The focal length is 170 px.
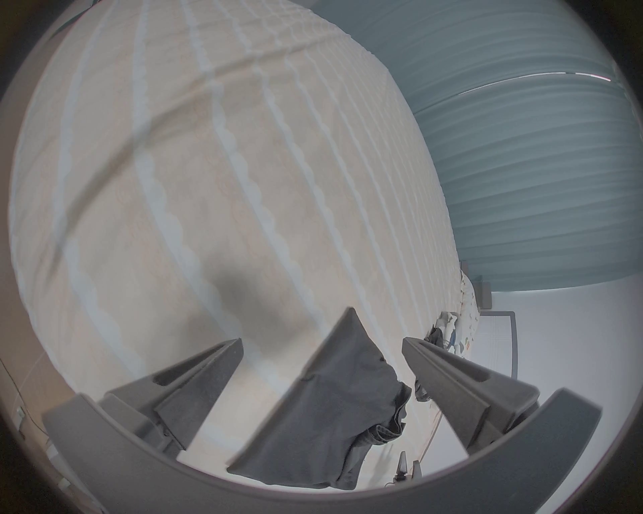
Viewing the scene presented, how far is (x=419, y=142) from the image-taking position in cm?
70.0

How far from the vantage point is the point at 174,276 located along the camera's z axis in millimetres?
100

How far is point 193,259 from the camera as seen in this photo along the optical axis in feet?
0.361

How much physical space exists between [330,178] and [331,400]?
272 mm

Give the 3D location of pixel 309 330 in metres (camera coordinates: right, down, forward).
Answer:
(-0.012, 0.078, 0.175)

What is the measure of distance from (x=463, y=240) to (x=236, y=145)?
1.719 m

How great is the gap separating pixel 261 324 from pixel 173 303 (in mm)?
72

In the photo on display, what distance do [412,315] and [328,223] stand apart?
309 millimetres

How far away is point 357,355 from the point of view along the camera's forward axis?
19.8 cm

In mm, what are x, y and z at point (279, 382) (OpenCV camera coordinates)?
(-40, 121, 143)

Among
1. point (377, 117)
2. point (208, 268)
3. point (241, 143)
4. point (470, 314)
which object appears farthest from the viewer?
point (470, 314)

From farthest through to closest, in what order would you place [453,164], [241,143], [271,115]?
1. [453,164]
2. [271,115]
3. [241,143]

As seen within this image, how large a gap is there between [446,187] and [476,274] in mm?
904

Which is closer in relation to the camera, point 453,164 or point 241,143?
point 241,143

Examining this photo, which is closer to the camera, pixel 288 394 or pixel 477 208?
pixel 288 394

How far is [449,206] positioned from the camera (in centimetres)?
118.6

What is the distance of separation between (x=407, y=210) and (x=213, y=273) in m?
0.421

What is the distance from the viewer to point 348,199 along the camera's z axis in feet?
0.782

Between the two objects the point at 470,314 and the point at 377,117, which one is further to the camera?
the point at 470,314

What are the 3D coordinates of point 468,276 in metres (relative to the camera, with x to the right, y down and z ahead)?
(1.456, 0.196, 1.389)

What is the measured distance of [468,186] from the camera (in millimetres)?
1019

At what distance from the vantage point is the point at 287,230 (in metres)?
0.169

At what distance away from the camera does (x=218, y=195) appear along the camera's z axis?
0.125 metres
